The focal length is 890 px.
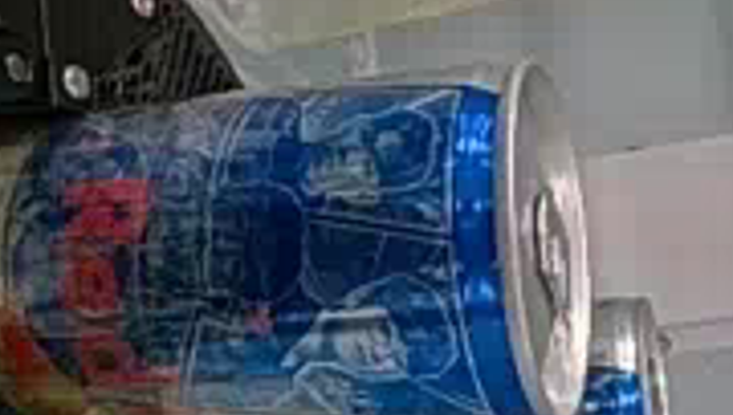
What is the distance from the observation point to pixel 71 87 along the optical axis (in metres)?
0.150

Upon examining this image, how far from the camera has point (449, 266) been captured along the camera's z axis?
0.118 m

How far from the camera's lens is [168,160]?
0.465 ft

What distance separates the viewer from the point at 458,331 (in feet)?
0.388

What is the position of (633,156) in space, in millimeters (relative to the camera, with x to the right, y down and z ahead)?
(123, -24, 398)

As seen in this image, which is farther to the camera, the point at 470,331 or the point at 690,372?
the point at 690,372

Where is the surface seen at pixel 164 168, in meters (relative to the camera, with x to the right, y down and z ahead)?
(-0.029, -0.005, 0.141)

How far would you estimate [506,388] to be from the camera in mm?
119

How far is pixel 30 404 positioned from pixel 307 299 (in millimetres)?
49

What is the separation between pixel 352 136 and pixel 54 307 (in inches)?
1.96

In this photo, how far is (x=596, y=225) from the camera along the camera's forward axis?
39.7 centimetres

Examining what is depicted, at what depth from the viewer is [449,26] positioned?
0.476 metres

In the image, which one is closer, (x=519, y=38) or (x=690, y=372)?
(x=690, y=372)

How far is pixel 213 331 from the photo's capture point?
0.436 ft

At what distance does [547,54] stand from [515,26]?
25 mm

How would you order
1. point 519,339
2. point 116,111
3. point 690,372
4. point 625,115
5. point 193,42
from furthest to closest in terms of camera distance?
point 625,115 → point 690,372 → point 193,42 → point 116,111 → point 519,339

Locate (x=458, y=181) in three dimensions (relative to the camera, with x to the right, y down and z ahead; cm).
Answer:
(1.3, -0.4, 12.1)

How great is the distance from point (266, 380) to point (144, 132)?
1.72 inches

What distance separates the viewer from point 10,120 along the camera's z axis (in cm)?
15.2

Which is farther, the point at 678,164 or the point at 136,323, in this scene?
the point at 678,164

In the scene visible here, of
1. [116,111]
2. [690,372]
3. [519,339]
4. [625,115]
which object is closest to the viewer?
[519,339]

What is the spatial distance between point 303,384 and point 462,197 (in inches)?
1.42

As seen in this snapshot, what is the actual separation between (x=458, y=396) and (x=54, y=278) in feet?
0.202
